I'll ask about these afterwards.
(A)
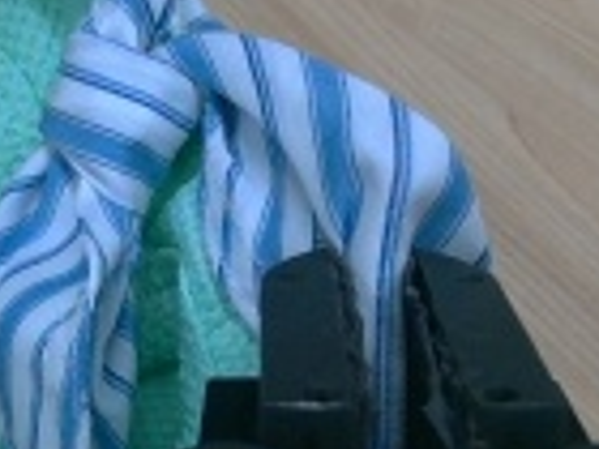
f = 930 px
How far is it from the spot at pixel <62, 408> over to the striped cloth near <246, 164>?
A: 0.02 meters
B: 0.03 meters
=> B
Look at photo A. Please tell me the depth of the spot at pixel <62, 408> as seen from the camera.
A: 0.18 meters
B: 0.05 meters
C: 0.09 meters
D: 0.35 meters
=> C
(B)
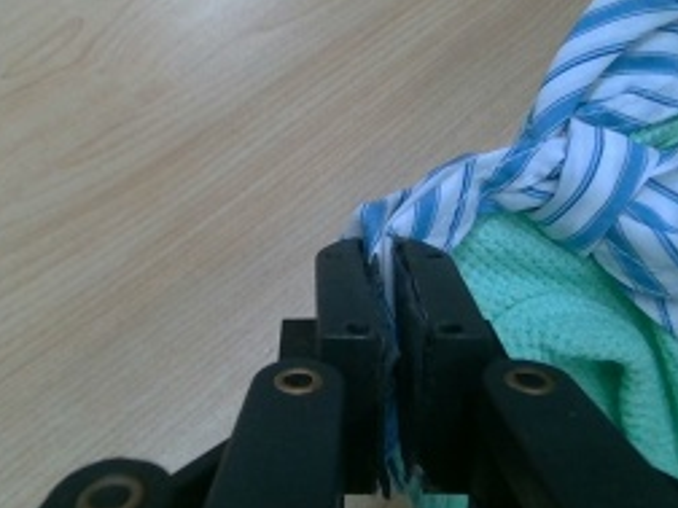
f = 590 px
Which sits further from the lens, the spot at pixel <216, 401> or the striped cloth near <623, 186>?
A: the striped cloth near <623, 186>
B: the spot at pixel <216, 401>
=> B
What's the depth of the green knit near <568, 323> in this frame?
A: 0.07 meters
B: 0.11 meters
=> B
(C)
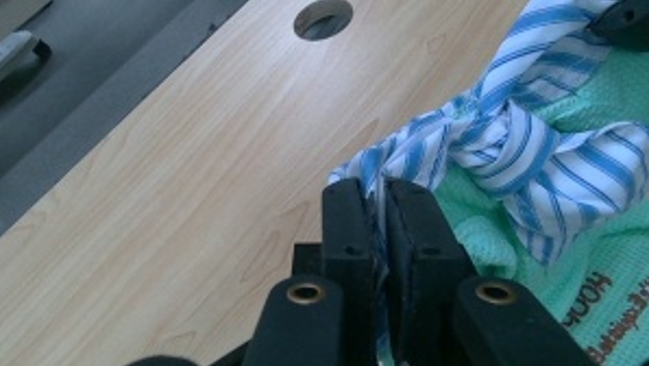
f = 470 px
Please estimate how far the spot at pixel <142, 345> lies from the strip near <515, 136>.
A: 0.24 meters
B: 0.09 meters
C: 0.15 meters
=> A
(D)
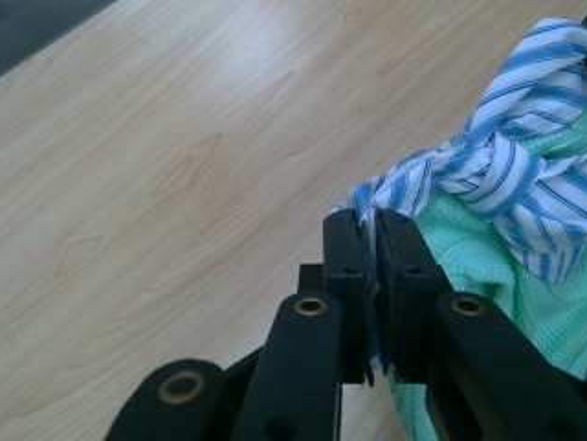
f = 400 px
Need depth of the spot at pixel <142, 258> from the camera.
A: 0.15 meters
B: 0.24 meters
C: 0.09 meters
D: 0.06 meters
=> B
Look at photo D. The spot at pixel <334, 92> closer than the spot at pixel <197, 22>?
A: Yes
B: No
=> A
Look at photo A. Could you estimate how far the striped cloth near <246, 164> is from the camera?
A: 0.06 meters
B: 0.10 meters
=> B
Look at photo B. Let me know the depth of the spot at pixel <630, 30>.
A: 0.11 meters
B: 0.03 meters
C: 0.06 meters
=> A
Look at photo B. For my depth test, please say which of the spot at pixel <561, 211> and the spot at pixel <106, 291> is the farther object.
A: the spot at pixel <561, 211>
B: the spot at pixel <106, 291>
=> B
